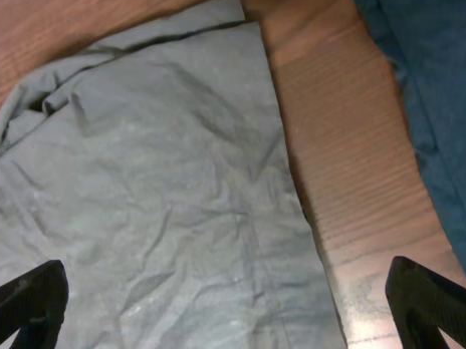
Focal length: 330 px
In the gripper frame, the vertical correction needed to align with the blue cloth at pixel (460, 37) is 61 mm up.
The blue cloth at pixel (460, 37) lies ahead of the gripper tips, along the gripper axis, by 159 mm.
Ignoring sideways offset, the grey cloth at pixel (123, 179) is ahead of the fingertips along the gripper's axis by 179 mm.
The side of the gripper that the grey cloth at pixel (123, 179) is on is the left.
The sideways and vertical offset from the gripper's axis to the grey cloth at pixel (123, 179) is 88 mm left and 55 mm down.
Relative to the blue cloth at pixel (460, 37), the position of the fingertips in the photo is lower.
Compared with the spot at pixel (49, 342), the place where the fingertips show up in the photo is higher.
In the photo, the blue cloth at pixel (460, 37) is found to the right of the gripper.
